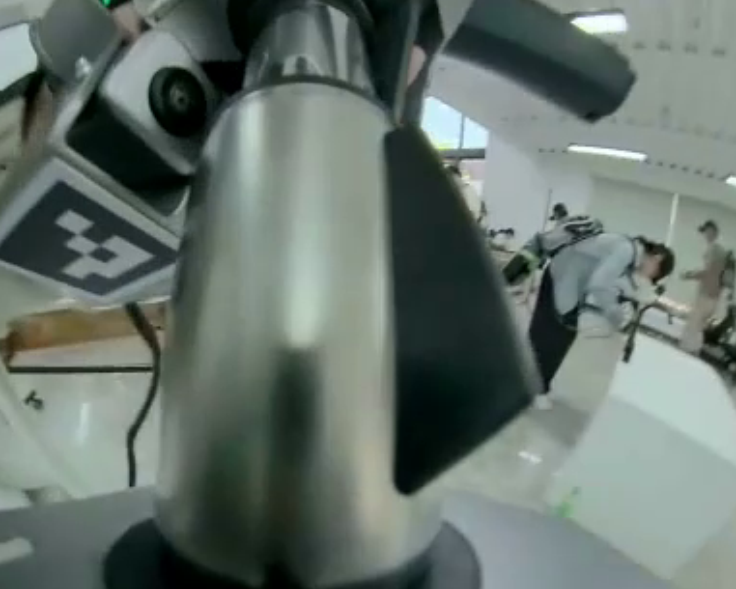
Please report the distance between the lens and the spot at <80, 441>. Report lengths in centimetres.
77.6 cm
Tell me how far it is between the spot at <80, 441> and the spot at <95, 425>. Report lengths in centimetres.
11.7 cm
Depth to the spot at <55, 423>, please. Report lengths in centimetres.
78.9 cm
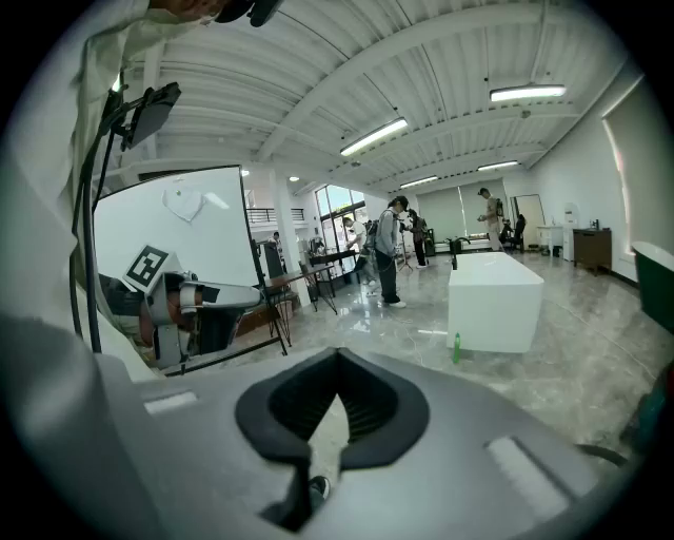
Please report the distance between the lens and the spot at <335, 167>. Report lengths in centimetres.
359.3 cm
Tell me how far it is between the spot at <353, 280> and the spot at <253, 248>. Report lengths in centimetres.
322.8 cm
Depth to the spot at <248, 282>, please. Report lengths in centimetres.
100.4 cm
